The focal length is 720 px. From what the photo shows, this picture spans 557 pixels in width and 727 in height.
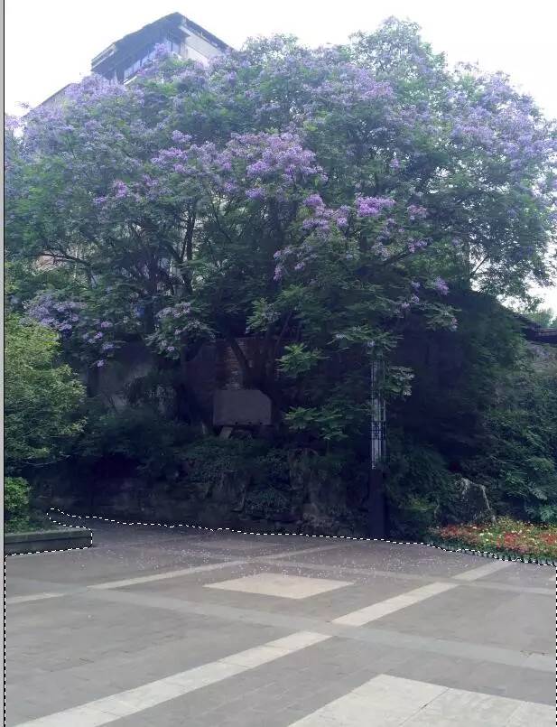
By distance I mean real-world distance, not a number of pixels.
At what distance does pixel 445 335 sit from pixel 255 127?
21.9ft

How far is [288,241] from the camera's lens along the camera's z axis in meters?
15.5

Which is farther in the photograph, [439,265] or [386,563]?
[439,265]

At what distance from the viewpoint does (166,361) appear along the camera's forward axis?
19.4 metres

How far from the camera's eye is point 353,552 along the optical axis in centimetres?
1352

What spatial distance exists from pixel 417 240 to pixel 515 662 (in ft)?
31.1

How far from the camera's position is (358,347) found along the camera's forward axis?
48.9 ft

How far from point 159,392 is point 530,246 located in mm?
10449

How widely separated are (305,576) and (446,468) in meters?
6.90

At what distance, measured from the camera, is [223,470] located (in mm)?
17234

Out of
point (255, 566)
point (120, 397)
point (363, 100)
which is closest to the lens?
point (255, 566)

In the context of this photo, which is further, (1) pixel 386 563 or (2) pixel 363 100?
(2) pixel 363 100

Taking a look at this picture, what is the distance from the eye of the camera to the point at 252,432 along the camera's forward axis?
18.8 m

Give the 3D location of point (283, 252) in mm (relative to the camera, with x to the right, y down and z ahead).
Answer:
(108, -2218, 14281)

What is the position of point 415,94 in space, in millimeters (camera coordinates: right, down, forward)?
(3019, -5920, 15734)

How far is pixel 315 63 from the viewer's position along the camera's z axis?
1563cm

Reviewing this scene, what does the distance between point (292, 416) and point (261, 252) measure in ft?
12.6

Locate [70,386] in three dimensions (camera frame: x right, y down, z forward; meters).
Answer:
(-4.12, 0.45, 14.19)

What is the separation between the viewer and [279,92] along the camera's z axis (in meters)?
15.9

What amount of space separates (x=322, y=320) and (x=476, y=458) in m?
5.66

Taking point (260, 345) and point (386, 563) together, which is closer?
point (386, 563)

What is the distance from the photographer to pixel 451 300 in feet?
55.3

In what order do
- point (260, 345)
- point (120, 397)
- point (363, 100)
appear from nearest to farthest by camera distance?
point (363, 100)
point (260, 345)
point (120, 397)
